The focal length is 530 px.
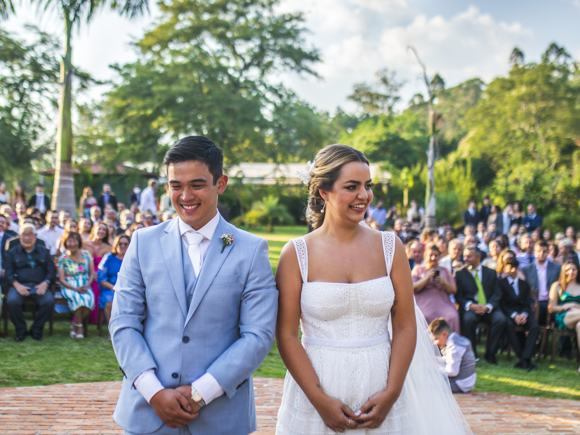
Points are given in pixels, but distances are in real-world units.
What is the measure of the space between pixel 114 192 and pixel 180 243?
31.8 m

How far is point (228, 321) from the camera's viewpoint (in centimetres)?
243

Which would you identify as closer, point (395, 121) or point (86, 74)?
point (86, 74)

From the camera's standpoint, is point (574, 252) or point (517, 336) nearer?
point (517, 336)

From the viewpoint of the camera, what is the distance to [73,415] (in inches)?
192

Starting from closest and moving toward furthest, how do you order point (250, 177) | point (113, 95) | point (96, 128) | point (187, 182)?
1. point (187, 182)
2. point (113, 95)
3. point (250, 177)
4. point (96, 128)

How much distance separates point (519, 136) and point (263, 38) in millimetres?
18932

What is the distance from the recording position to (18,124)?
2433cm

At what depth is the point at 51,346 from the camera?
24.1 ft

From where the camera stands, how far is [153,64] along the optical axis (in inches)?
922

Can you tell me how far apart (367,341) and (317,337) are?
0.86 feet

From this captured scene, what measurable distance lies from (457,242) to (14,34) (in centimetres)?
2399

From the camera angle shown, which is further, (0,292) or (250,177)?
(250,177)

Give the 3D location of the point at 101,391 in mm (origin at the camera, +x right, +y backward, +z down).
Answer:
(-2019, -5591, 1871)

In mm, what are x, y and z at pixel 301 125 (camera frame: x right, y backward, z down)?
(493, -23884, -4173)

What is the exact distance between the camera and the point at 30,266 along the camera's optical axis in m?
7.98

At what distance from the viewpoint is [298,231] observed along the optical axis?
92.9 ft

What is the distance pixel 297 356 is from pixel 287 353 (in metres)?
0.06

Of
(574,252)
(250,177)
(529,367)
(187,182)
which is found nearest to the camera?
(187,182)

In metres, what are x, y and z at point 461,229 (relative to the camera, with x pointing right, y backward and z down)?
(5.74, -18.24, 0.41)

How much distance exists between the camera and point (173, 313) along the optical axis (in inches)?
93.3

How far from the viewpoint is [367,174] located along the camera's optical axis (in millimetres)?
2766

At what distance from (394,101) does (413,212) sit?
37767mm
